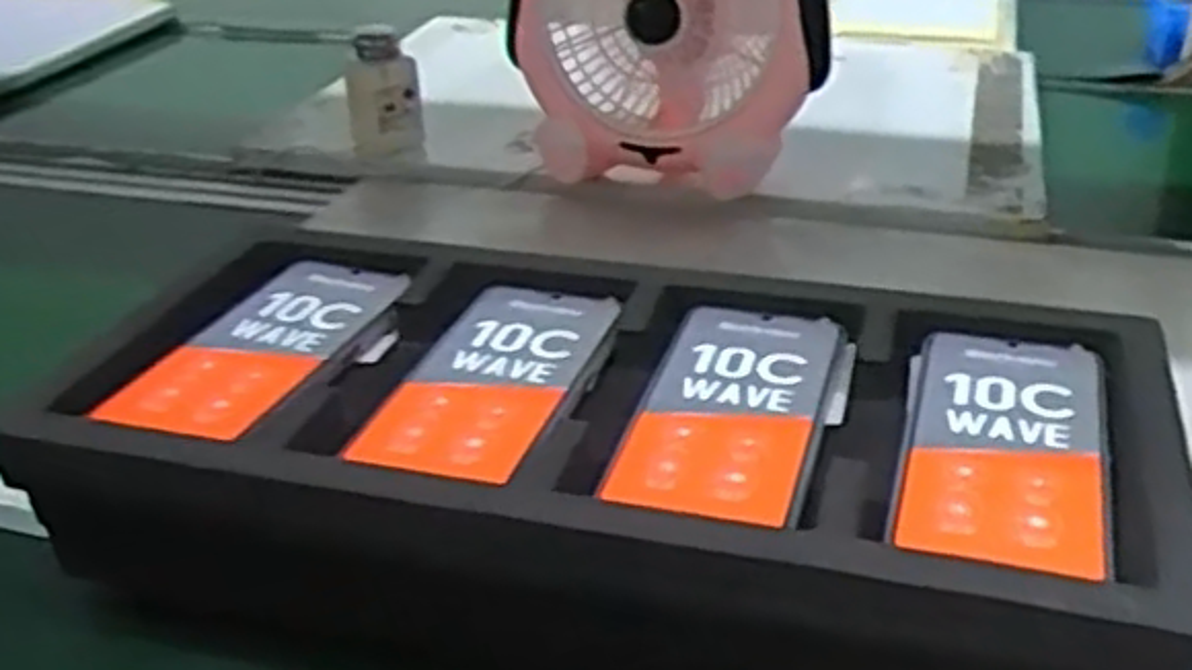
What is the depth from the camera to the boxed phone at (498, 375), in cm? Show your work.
Edges: (343, 457), (617, 301)
Physical size across the view ≈ 14.7 cm
Size in the image = √((617 − 343)² + (457 − 301)²) = 315 px
Focal length ≈ 1200 px
Depth = focal length × physical size / size in the image = 1200 × 14.7 / 315 = 56.0 cm
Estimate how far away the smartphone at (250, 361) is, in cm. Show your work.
Edges: (88, 416), (409, 279)
Physical size across the view ≈ 16.9 cm
Size in the image = √((409 − 88)² + (416 − 279)²) = 349 px
Depth = focal length × physical size / size in the image = 1200 × 16.9 / 349 = 58.1 cm
